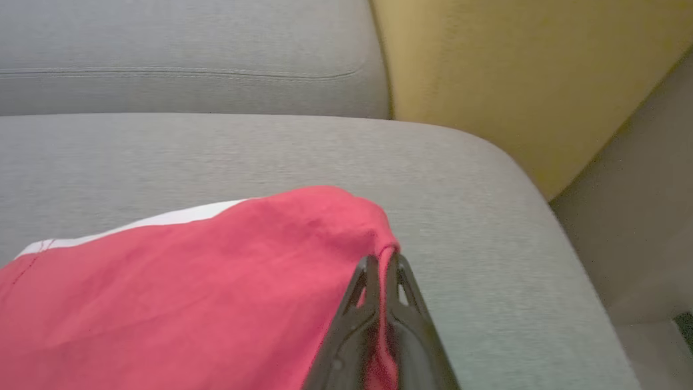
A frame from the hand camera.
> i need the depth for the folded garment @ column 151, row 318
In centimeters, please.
Maybe 14.7cm.
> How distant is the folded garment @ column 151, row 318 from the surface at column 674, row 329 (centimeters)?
approx 85.4cm
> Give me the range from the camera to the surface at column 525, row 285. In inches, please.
The depth is 8.0in.
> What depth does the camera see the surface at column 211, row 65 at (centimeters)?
Close to 39.2cm.
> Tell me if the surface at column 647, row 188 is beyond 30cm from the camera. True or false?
true
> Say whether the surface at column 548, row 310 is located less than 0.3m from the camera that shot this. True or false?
true
